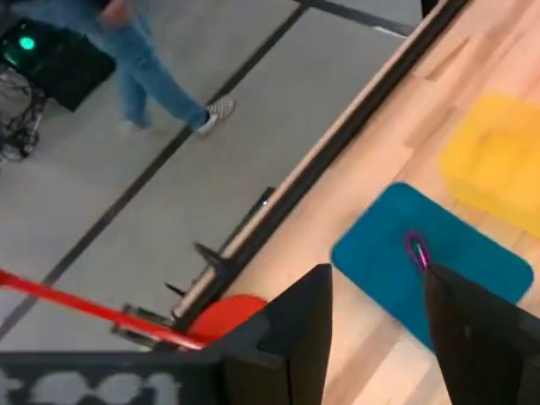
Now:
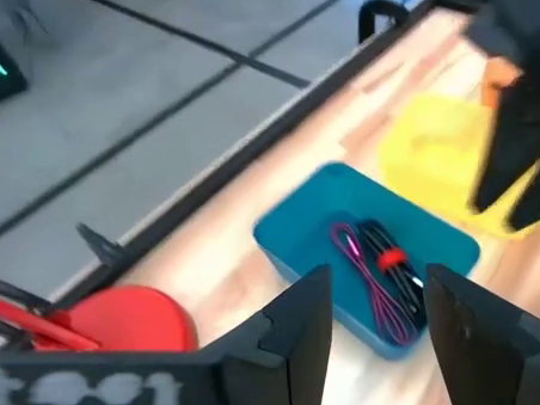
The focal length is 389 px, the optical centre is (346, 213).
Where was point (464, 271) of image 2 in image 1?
[518, 290]
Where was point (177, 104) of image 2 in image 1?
[251, 60]
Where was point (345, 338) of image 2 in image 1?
[413, 341]
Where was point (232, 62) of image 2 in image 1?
[298, 5]
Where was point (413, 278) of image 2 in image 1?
hidden
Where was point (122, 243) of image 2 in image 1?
[228, 256]
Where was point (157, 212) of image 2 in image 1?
[251, 224]
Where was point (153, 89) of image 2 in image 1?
[228, 46]
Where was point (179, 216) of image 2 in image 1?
[269, 228]
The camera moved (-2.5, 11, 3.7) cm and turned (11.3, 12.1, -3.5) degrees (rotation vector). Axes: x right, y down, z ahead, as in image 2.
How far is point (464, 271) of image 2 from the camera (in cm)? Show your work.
Match in image 1: (518, 290)
Lens distortion: small
With the camera's turn undone = (518, 290) rotated by (-11.3, -12.1, 3.5) degrees = (427, 374)
Disparity in y = 374 − 271 = 103 px
Pixels from centre = 374 − 213 = 161 px
Depth = (focal length × move down − pixels from centre × move ahead) ÷ disparity = (389 × 11 − 161 × 3.7) ÷ 103 = (4279 − 595.7) ÷ 103 = 3683.3 ÷ 103 = 35.8 cm
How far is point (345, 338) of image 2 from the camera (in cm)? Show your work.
Match in image 1: (413, 341)
Lens distortion: small
With the camera's turn undone = (413, 341) rotated by (-11.3, -12.1, 3.5) degrees = (321, 433)
Disparity in y = 433 − 338 = 95 px
Pixels from centre = 433 − 213 = 220 px
Depth = (focal length × move down − pixels from centre × move ahead) ÷ disparity = (389 × 11 − 220 × 3.7) ÷ 95 = (4279 − 814) ÷ 95 = 3465 ÷ 95 = 36.5 cm
